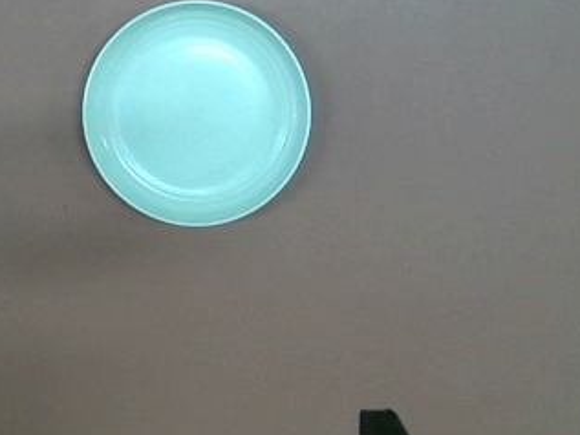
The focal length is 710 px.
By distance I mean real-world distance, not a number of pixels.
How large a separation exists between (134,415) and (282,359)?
0.158 m

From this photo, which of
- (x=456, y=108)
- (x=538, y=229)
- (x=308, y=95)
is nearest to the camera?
(x=308, y=95)

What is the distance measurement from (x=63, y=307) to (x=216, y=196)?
0.186 m

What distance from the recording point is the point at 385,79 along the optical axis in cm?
64.0

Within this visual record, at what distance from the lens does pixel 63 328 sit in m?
0.670

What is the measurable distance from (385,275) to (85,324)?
291 mm

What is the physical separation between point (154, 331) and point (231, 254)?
10.7 centimetres

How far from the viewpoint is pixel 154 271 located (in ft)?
2.182

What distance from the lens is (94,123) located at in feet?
1.977

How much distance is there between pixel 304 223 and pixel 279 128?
96mm

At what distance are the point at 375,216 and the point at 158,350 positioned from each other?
0.805 ft

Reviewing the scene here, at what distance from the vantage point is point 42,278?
65.4cm

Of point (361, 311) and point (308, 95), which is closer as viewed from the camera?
point (308, 95)

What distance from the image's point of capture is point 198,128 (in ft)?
2.045

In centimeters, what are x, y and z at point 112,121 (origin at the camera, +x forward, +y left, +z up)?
(61.0, 15.8, 8.5)

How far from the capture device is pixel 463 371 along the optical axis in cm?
73.0

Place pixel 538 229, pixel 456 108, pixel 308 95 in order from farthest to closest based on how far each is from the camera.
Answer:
pixel 538 229 → pixel 456 108 → pixel 308 95

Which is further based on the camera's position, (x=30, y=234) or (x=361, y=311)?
(x=361, y=311)

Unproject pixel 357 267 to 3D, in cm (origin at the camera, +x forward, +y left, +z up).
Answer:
(68.7, -6.2, -4.7)

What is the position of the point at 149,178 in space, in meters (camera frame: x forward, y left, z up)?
(0.630, 0.128, 0.035)

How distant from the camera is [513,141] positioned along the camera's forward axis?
0.671m

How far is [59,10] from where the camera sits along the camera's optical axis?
0.588 m
